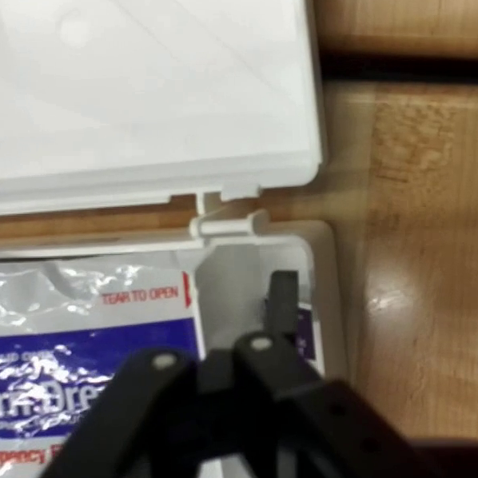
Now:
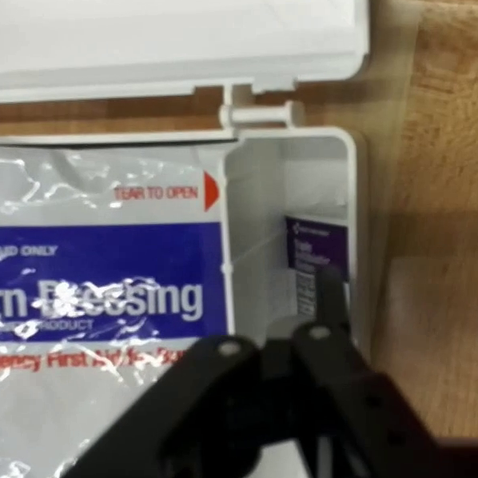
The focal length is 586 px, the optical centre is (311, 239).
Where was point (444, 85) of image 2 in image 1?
[400, 175]
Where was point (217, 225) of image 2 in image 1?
[196, 324]
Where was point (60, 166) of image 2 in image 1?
[53, 277]
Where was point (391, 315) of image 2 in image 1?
[369, 385]
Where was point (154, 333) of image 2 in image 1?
hidden
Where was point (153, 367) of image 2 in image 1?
hidden
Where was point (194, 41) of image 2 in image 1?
[170, 146]
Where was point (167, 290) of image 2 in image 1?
hidden
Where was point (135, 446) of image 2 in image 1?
on the gripper
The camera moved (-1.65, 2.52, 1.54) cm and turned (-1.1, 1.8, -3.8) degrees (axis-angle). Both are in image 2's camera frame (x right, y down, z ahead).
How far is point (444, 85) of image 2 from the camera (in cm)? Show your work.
In image 1: (400, 175)
Lens distortion: small
Corrected for the turn = (400, 175) rotated by (1.1, -1.8, 3.8) degrees = (386, 169)
Disparity in y = 169 - 85 = 84 px
Pixels from centre = 169 - 239 = -70 px
Depth = (focal length × move down - pixels from centre × move ahead) / disparity = (586 × 2.52 - (-70) × 1.54) / 84 = (1476.72 - (-107.8)) / 84 = 1584.52 / 84 = 18.9 cm
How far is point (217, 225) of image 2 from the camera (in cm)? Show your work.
In image 1: (196, 324)
Lens distortion: small
Corrected for the turn = (196, 324) rotated by (1.1, -1.8, 3.8) degrees = (172, 305)
Disparity in y = 305 - 225 = 80 px
Pixels from centre = 305 - 239 = 66 px
Depth = (focal length × move down - pixels from centre × move ahead) / disparity = (586 × 2.52 - 66 × 1.54) / 80 = (1476.72 - 101.64) / 80 = 1375.08 / 80 = 17.2 cm
